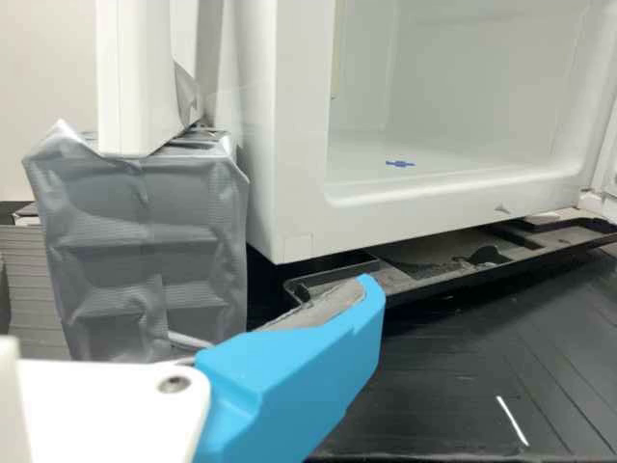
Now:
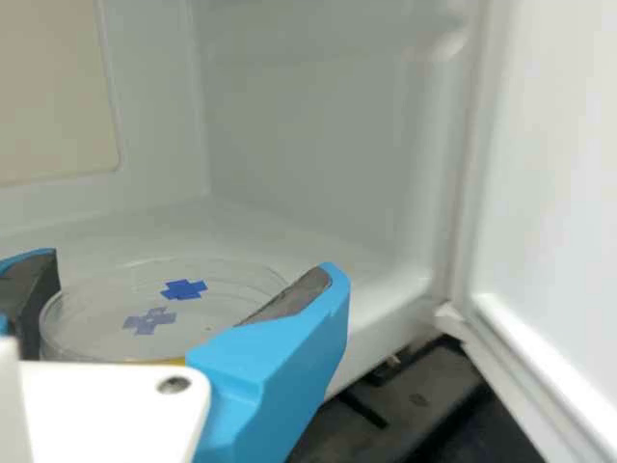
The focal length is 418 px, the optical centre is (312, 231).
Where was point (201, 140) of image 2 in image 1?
[385, 87]
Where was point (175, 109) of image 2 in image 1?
[373, 61]
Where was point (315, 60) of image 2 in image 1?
[507, 18]
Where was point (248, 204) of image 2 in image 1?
[420, 133]
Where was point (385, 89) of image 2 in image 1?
[565, 35]
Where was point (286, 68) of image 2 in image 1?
[479, 26]
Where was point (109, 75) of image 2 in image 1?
[337, 32]
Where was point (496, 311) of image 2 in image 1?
out of view
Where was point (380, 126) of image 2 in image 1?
[556, 61]
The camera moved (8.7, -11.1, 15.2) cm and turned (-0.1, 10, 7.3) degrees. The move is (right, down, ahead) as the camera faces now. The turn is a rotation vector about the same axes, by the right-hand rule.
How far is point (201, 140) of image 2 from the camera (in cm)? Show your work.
Match in image 1: (385, 87)
Lens distortion: small
Without the rotation = (385, 87) rotated by (0.1, -10, -7.3) degrees = (293, 84)
Disparity in x = 293 - 201 = 92 px
Pixels from centre = 293 - 312 = -19 px
Depth = (focal length · move right - pixels from centre · move ahead) / disparity = (418 · 8.7 - (-19) · 15.2) / 92 = (3636.6 - (-288.8)) / 92 = 3925.4 / 92 = 42.7 cm
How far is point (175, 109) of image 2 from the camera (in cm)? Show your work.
Match in image 1: (373, 61)
Lens distortion: small
Without the rotation = (373, 61) rotated by (0.1, -10, -7.3) degrees = (278, 59)
Disparity in x = 278 - 175 = 103 px
Pixels from centre = 278 - 312 = -34 px
Depth = (focal length · move right - pixels from centre · move ahead) / disparity = (418 · 8.7 - (-34) · 15.2) / 103 = (3636.6 - (-516.8)) / 103 = 4153.4 / 103 = 40.3 cm
